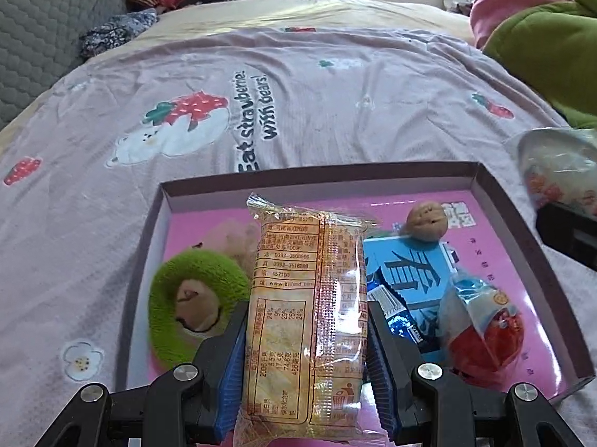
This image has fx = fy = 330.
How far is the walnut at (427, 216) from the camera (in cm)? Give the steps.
Physical size ≈ 3.3 cm
Edge pixels: (419, 241), (433, 201)
Apparent size = √((433 − 419)² + (241 − 201)²) = 42 px
Distance from the camera = focal length × physical size / apparent size = 330 × 3.3 / 42 = 25.9 cm
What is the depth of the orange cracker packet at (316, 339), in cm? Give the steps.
Physical size ≈ 3.7 cm
Edge pixels: (246, 335), (365, 342)
Apparent size = √((365 − 246)² + (342 − 335)²) = 119 px
Distance from the camera = focal length × physical size / apparent size = 330 × 3.7 / 119 = 10.3 cm
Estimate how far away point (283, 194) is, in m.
0.280
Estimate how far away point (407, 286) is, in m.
0.227
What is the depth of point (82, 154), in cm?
33.6
